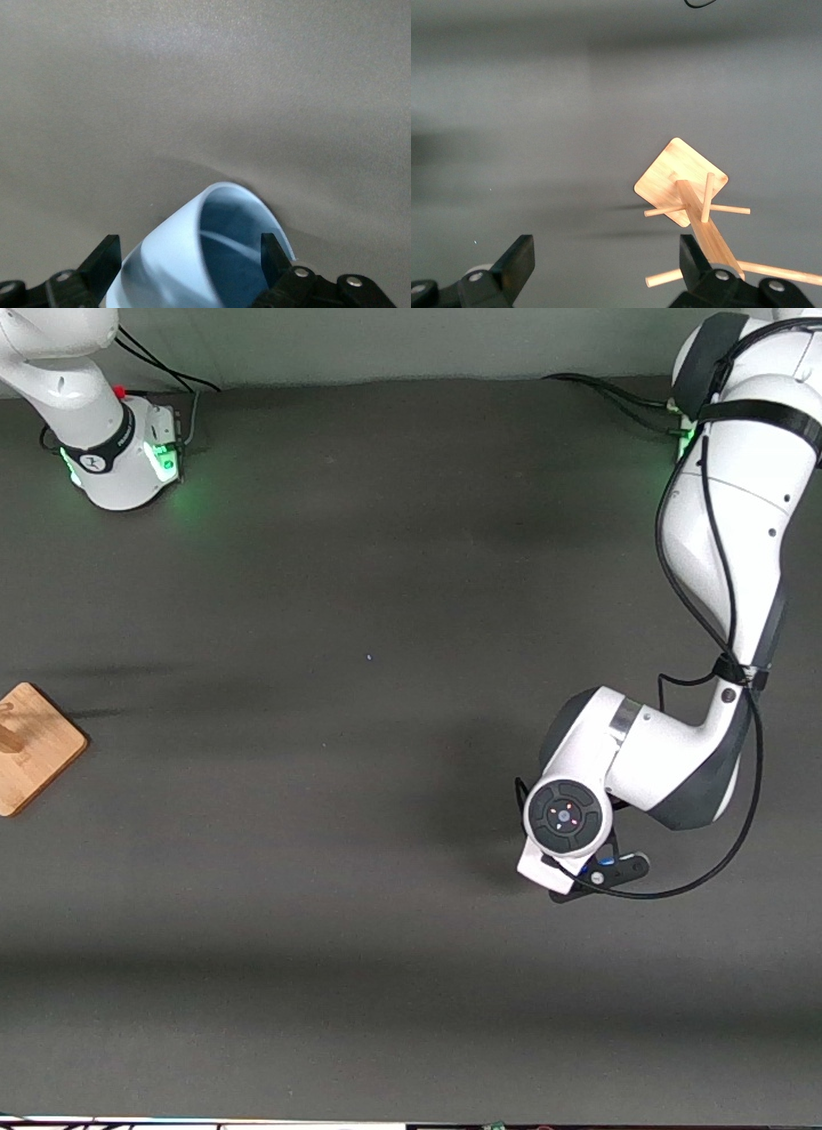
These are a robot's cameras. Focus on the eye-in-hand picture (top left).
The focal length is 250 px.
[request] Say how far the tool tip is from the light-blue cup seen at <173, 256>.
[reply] 0.050 m.
